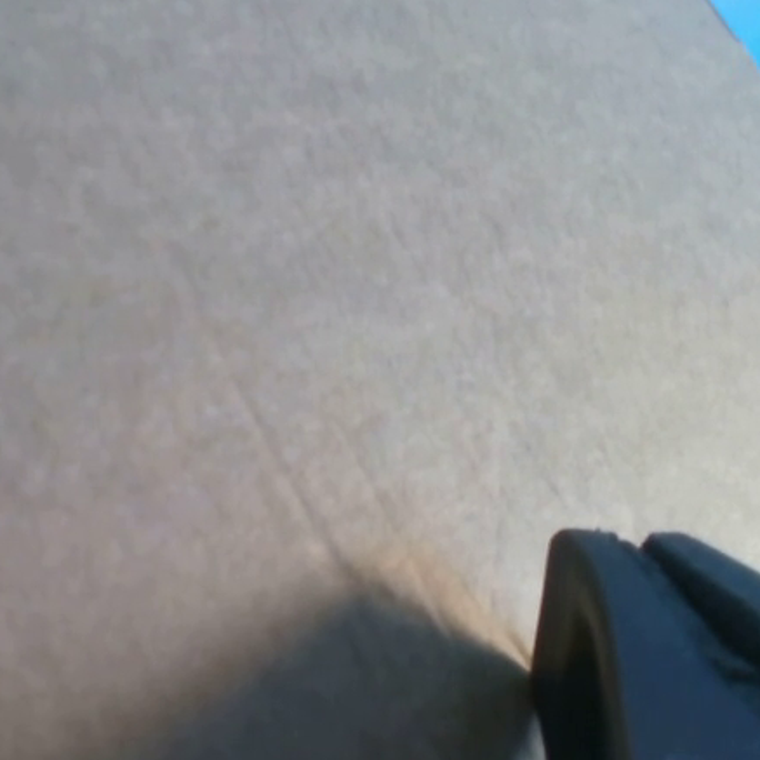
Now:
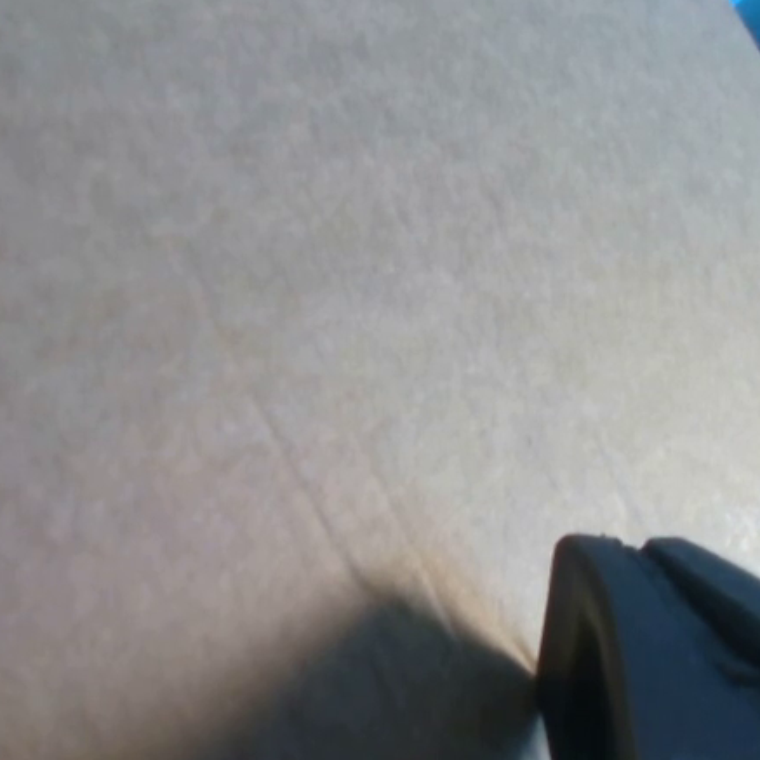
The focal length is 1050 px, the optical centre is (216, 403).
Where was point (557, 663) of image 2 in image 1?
on the gripper
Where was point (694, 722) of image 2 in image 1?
on the gripper
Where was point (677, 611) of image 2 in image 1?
on the gripper
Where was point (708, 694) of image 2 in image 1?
on the gripper
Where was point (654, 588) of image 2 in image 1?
on the gripper
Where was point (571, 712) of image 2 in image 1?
on the gripper
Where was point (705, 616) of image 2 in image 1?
on the gripper
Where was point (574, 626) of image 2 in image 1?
on the gripper
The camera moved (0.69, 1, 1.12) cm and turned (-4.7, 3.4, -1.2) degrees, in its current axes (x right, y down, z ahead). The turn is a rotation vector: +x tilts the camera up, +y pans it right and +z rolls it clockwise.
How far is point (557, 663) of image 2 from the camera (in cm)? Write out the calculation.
In image 1: it moves with the camera, so can't triangulate
Depth by eye ≈ 10.5 cm
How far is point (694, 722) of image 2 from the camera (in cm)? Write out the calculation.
In image 1: it moves with the camera, so can't triangulate
Depth by eye ≈ 8.0 cm
